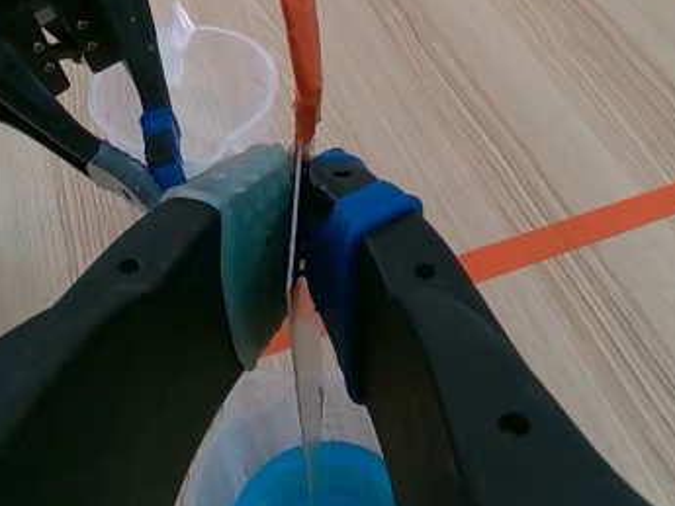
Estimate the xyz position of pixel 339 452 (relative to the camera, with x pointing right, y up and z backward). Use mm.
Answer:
(1, -82, -331)

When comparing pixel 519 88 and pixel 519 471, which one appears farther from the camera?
pixel 519 88

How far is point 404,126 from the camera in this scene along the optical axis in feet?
1.57

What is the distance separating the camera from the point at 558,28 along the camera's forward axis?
528mm

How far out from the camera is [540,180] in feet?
1.49

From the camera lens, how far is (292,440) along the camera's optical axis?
373 mm

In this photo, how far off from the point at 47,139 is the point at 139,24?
50mm

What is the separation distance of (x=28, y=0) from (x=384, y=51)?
0.30 m

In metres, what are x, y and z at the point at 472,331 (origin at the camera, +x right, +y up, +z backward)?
(0.014, -0.008, -0.079)

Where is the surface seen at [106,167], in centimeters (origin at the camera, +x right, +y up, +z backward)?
(-7.4, 2.8, -24.8)

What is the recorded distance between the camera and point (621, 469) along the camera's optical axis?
361 mm

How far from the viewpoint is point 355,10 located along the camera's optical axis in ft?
1.78

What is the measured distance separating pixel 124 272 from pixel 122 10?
0.20 m

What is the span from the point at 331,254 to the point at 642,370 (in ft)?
1.07

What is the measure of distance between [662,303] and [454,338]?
36.7 cm

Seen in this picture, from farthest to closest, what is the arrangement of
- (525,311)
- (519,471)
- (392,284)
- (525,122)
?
(525,122) → (525,311) → (392,284) → (519,471)

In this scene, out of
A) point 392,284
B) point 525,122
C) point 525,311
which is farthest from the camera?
point 525,122

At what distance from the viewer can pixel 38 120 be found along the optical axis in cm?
24.7

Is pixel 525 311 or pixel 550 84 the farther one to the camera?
pixel 550 84

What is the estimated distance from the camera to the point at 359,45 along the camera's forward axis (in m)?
0.52

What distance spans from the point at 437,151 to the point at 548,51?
0.408 feet

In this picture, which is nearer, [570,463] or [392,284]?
[570,463]

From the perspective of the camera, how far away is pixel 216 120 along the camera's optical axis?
41.9 centimetres
